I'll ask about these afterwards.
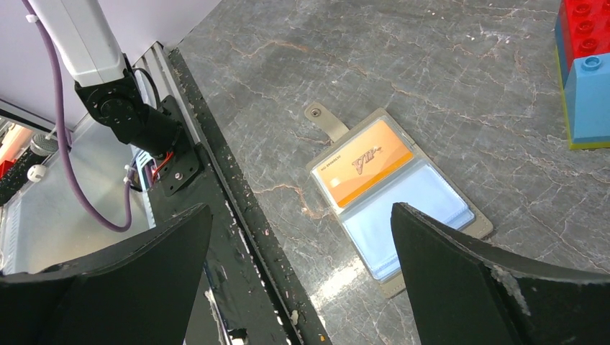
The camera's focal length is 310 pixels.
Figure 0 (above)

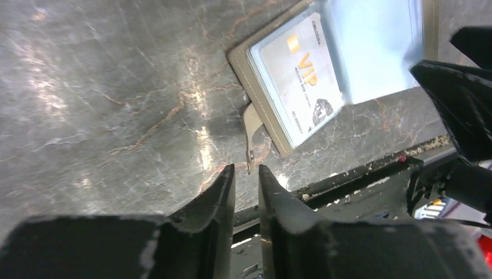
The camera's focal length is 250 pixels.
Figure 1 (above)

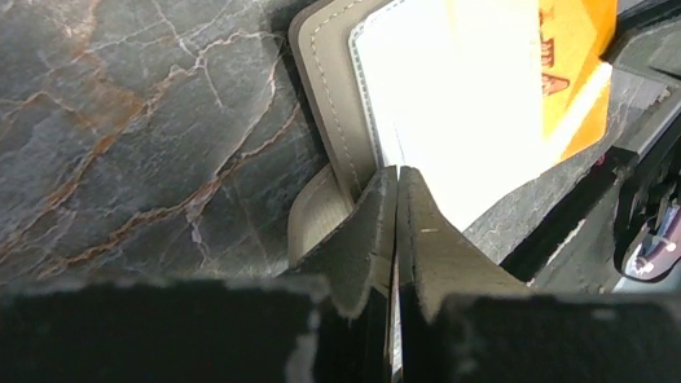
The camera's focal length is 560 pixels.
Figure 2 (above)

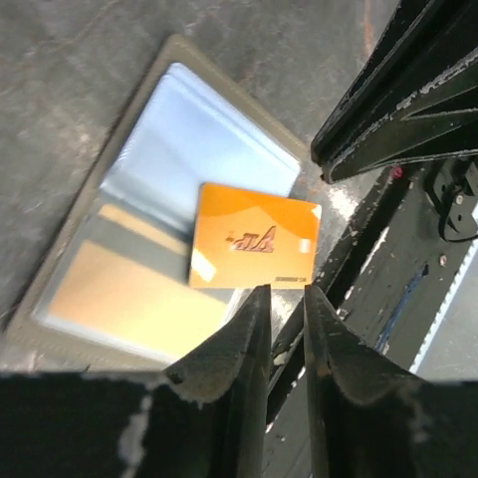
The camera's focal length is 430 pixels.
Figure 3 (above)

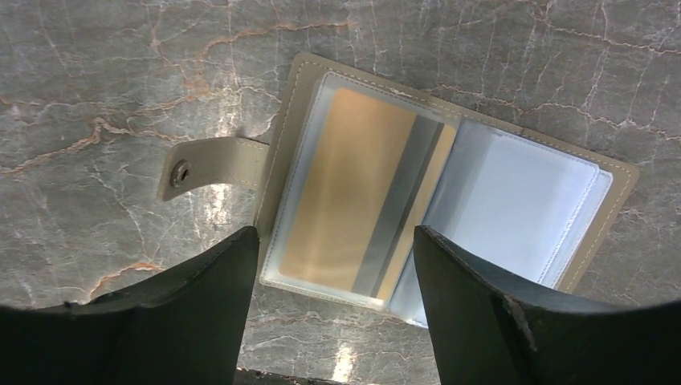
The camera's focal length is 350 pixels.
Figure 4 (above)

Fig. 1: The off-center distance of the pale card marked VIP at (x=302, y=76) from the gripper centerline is 43 millimeters to the right.
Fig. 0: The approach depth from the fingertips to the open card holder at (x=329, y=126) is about 180 millimeters.
